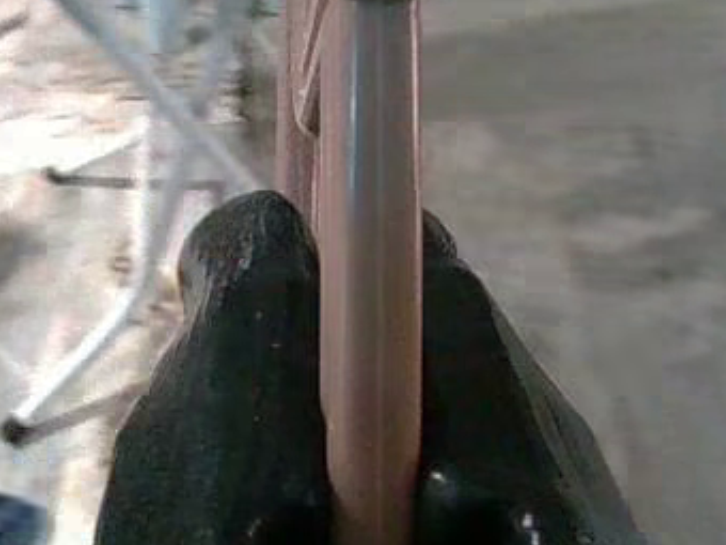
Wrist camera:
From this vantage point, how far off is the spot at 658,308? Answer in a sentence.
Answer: From where the picture was taken, the spot at 658,308 is about 1066mm away.
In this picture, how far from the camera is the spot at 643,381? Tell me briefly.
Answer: The spot at 643,381 appears at a camera distance of 996mm.
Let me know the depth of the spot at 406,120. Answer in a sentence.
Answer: Seen from the camera, the spot at 406,120 lies at a depth of 59mm.
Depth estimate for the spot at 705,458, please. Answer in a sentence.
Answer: The distance between the lens and the spot at 705,458 is 935mm.
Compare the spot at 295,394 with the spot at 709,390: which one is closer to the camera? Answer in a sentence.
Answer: From the camera's viewpoint, the closer of the spot at 295,394 and the spot at 709,390 is the spot at 295,394.
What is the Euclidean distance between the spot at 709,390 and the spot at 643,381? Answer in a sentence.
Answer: The spot at 709,390 and the spot at 643,381 sit about 66mm from each other.
